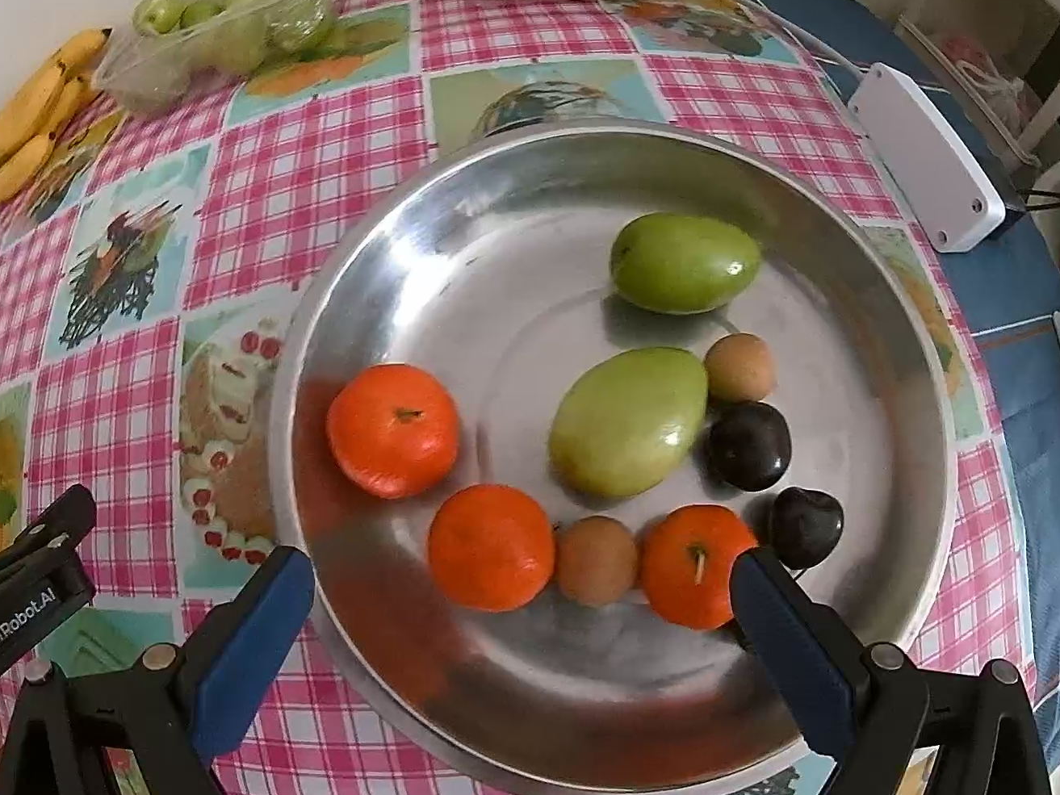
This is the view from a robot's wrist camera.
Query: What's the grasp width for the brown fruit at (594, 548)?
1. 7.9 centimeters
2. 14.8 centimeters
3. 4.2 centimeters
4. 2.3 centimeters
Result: 4. 2.3 centimeters
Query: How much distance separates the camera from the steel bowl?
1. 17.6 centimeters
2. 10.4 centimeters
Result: 1. 17.6 centimeters
